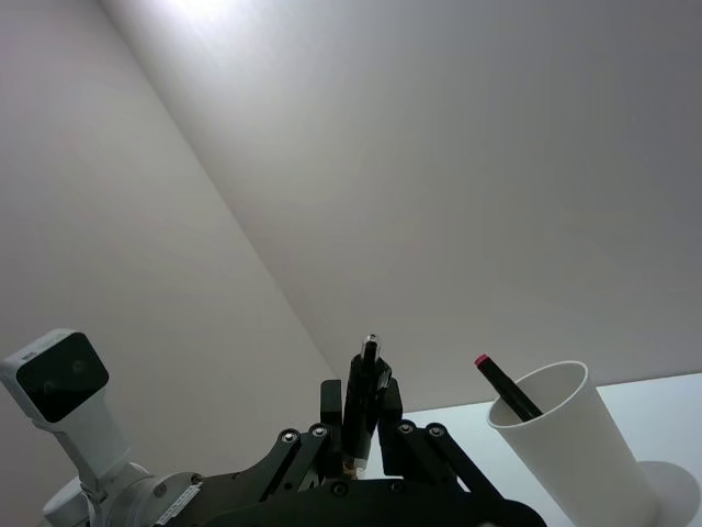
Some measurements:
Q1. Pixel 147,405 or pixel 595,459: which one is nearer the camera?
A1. pixel 595,459

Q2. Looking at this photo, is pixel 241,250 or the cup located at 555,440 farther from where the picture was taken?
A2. pixel 241,250

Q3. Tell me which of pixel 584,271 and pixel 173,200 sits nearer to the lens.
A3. pixel 584,271

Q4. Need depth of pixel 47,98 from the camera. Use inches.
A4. 34.7

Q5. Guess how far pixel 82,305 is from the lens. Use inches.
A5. 31.8

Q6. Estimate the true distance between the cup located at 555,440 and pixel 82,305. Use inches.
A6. 32.4

